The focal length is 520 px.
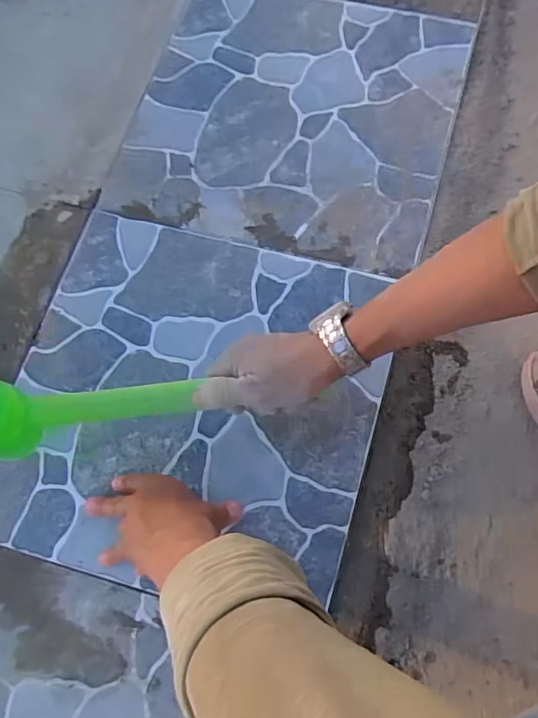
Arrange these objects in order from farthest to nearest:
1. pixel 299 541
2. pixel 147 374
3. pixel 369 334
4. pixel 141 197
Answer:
1. pixel 141 197
2. pixel 147 374
3. pixel 299 541
4. pixel 369 334

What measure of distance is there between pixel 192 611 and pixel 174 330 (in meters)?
0.39

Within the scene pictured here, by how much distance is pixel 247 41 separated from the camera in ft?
2.42

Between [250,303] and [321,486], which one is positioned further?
[250,303]

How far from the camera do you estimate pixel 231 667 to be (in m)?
0.20

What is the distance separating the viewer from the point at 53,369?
613 millimetres

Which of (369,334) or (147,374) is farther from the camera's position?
(147,374)

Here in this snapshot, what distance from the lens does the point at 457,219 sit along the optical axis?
629 mm

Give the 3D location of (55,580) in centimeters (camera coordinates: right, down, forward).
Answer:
(-21.6, 22.6, 52.9)

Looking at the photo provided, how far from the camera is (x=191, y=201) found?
0.67 m

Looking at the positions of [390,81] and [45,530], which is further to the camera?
[390,81]

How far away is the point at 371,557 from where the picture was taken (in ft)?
1.65

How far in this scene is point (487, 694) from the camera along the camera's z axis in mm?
469

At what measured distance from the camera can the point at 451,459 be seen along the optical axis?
55.2 centimetres

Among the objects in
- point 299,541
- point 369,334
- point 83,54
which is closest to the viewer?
point 369,334

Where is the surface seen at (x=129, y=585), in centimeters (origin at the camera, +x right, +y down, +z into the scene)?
(-14.1, 23.0, 52.0)

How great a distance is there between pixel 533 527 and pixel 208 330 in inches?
16.42

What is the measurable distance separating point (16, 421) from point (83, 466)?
153mm

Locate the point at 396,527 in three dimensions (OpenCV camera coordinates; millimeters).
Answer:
(133, 175, 515)

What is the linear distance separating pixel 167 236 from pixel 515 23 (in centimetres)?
55.8

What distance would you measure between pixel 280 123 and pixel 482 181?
266 millimetres

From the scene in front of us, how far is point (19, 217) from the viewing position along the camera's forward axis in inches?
26.96

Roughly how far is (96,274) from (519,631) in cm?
61.1
